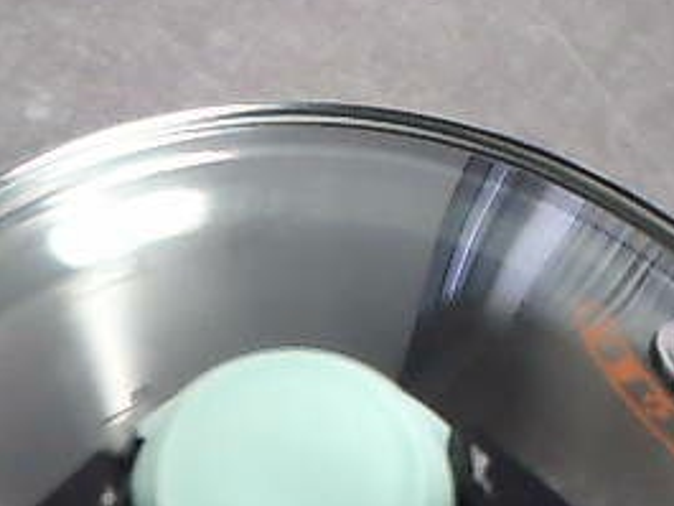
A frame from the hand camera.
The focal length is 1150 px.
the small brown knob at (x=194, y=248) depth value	no small brown knob in this image
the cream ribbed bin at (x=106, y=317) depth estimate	can't see any cream ribbed bin
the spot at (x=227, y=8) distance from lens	39.0 cm
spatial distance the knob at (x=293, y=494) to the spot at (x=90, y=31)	30.2 cm
